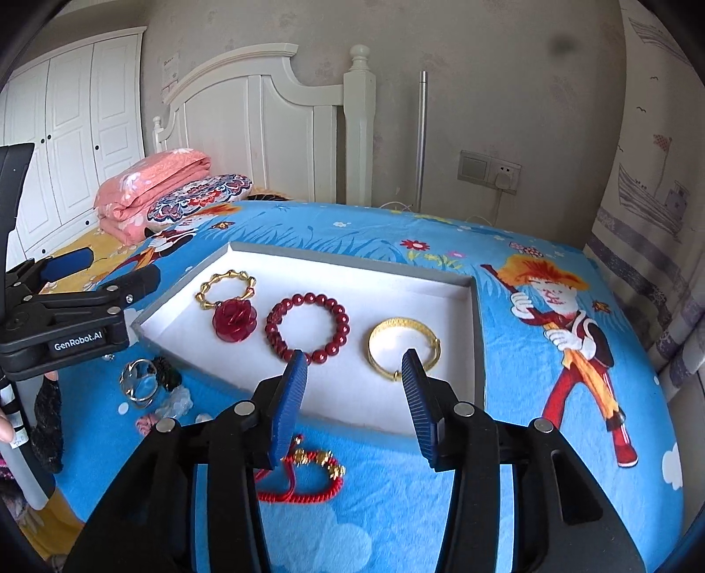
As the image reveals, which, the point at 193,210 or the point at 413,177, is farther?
the point at 413,177

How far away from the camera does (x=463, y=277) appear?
10.10 inches

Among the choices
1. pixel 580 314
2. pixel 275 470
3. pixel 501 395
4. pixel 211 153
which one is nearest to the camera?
pixel 275 470

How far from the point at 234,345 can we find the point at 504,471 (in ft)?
0.775

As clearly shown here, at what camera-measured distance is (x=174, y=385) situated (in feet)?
0.583

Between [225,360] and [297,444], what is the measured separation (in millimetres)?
99

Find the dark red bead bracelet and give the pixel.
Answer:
(309, 329)

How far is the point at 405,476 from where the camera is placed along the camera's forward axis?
0.138m

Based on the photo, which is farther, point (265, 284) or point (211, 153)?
point (211, 153)

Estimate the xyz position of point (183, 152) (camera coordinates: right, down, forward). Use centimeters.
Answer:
(-78.4, -64.0, 95.0)

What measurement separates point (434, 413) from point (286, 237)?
0.369m

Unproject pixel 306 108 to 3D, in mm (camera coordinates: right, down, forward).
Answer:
(-160, -607, 743)

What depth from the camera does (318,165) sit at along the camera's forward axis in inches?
33.21

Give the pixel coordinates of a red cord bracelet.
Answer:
(309,478)

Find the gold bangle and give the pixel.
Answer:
[403,348]

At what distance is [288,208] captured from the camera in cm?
48.0

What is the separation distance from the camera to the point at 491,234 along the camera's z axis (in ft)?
1.398

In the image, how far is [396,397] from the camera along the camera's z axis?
184 mm

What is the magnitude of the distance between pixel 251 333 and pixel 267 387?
0.156 meters

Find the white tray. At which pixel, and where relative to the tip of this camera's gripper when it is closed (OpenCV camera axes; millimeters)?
(476,335), offset (97, -1, 73)

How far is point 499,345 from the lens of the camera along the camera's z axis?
0.224 metres
